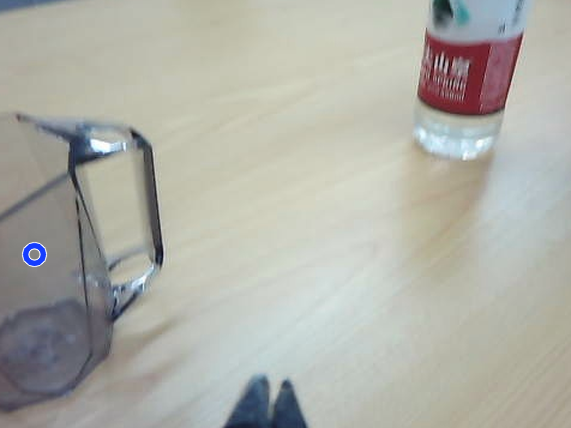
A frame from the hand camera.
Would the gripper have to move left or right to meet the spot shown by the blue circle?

Left.

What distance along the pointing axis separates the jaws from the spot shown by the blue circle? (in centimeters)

8.6 cm.

